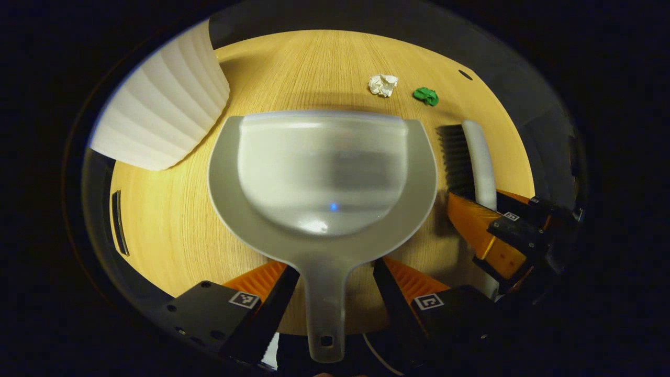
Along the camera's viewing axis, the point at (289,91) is 0.214m out.
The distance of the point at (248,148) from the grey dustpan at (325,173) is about 0.096m.
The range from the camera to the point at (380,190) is 0.172m.
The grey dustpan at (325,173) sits 0.173m from the camera.
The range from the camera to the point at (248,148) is 0.171m.
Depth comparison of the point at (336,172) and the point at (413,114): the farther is the point at (413,114).
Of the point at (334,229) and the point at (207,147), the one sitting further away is the point at (207,147).
